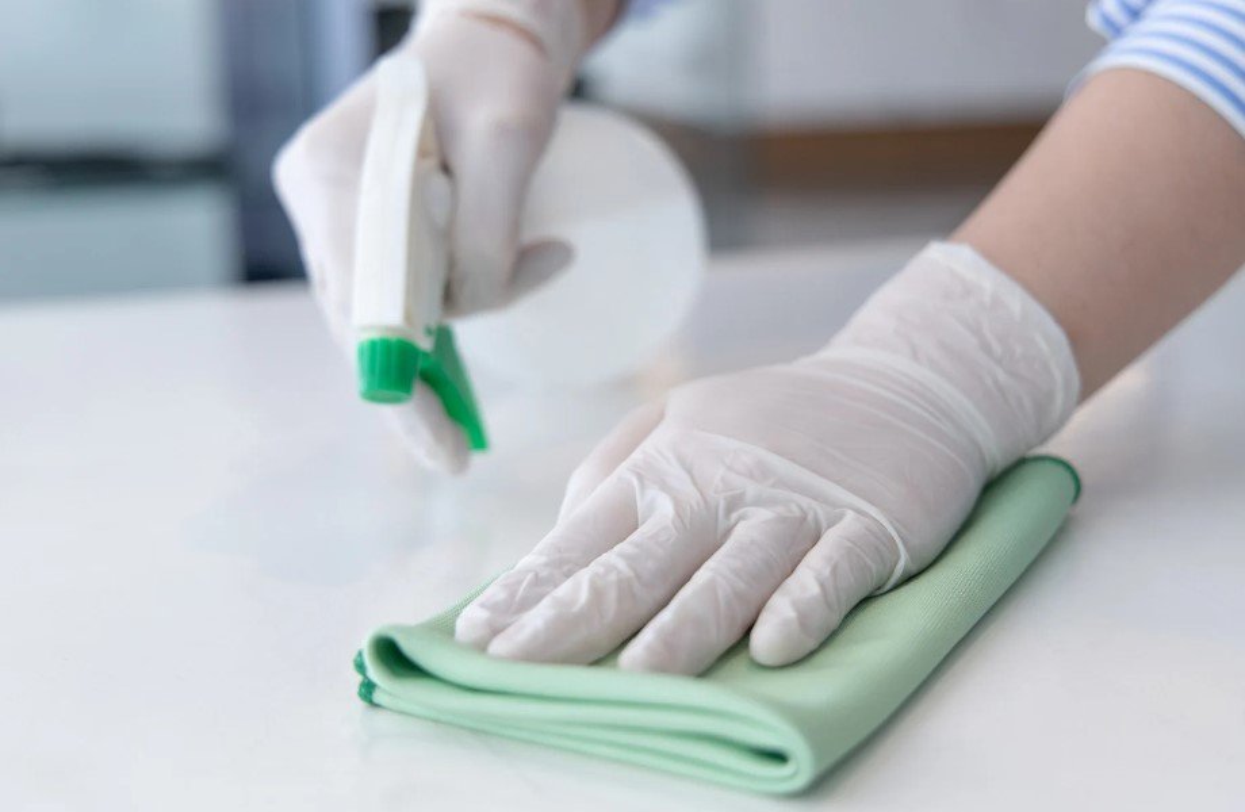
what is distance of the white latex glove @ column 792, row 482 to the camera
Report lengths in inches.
24.3 inches
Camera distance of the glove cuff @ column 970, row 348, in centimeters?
67.7 centimeters
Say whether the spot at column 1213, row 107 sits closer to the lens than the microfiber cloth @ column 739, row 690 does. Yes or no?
no
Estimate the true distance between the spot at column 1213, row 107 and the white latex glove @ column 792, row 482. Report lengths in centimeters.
19.5 centimeters
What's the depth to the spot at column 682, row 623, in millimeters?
546 millimeters
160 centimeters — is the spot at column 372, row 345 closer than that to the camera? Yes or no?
yes
